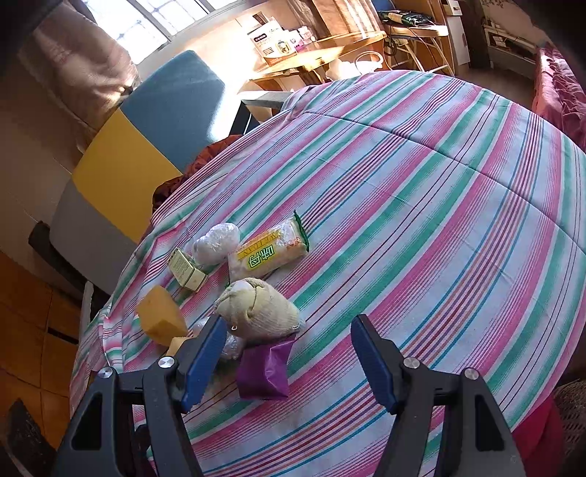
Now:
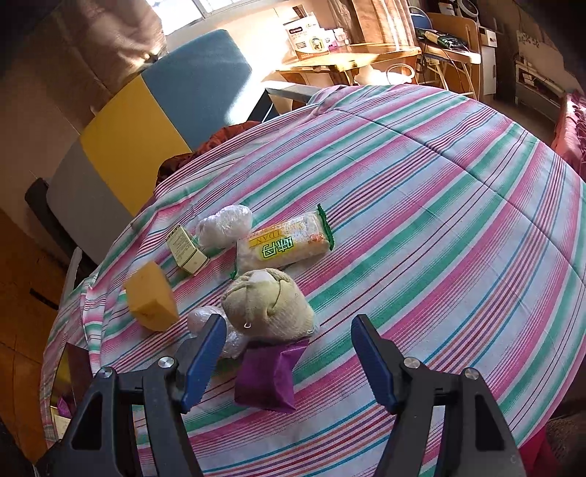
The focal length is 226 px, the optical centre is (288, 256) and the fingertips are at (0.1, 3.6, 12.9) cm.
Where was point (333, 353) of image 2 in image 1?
[319, 344]
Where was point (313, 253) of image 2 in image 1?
[293, 257]
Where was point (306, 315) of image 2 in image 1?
[288, 313]
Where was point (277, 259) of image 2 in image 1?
[262, 267]
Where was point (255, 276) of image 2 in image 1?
[236, 286]
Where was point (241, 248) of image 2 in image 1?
[231, 262]
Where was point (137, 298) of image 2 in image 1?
[147, 320]
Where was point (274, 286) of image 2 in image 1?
[251, 292]
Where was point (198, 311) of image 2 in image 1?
[200, 322]
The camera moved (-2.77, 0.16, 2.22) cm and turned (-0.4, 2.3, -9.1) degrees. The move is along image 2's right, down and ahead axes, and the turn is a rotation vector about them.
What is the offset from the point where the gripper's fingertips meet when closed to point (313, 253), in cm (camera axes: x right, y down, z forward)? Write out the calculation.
Same point in image 1: (293, 257)
Lens distortion: small
Without the rotation = (293, 257) rotated by (0.4, -2.3, 9.1) degrees = (284, 255)
Parallax in x = 284 - 313 = -29 px
Pixels from centre = 284 - 288 = -4 px
Depth = (focal length * move right - pixels from centre * move ahead) / parallax = (226 * (-2.77) - (-4) * 2.22) / (-29) = (-626.02 - (-8.88)) / (-29) = -617.14 / (-29) = 21.3 cm
Right of the camera = (x - centre x) * depth / focal length = (313 - 288) * 21.3 / 226 = 2.4 cm
Down from the camera = (y - centre y) * depth / focal length = (253 - 256) * 21.3 / 226 = -0.3 cm
Offset = (right, down, depth) - fingertips = (2.4, -0.3, 21.3) - (0.1, 3.6, 12.9) = (2.3, -3.9, 8.4) cm
Would the fingertips close on that exact spot? no
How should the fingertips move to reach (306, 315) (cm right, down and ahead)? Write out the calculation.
Same point in image 1: (288, 313)
Lens distortion: small
Without the rotation = (288, 313) rotated by (0.4, -2.3, 9.1) degrees = (270, 310)
Parallax in x = 270 - 306 = -36 px
Pixels from centre = 270 - 288 = -18 px
Depth = (focal length * move right - pixels from centre * move ahead) / parallax = (226 * (-2.77) - (-18) * 2.22) / (-36) = (-626.02 - (-39.96)) / (-36) = -586.06 / (-36) = 16.3 cm
Right of the camera: about 1.4 cm
Down from the camera: about 4.4 cm
Offset = (right, down, depth) - fingertips = (1.4, 4.4, 16.3) - (0.1, 3.6, 12.9) = (1.3, 0.8, 3.4) cm
Would the fingertips close on that exact spot? no
